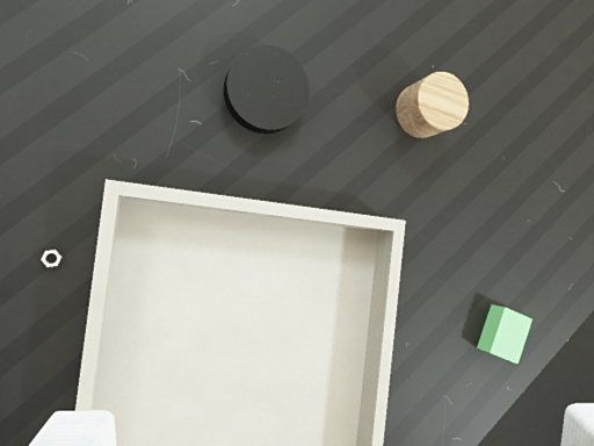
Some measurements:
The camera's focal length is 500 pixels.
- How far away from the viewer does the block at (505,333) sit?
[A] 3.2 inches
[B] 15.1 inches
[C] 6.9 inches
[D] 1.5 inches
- [B]
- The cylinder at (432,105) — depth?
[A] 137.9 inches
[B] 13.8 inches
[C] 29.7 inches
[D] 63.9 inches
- [B]
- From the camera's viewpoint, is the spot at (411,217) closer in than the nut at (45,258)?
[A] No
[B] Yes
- [A]
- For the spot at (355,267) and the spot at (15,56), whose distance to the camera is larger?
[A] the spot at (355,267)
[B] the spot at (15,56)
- [A]
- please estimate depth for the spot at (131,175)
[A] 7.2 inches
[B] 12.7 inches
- [B]
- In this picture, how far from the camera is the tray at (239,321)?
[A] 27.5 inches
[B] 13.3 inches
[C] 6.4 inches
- [B]
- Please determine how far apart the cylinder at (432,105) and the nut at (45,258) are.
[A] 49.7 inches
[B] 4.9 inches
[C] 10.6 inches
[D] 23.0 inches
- [C]
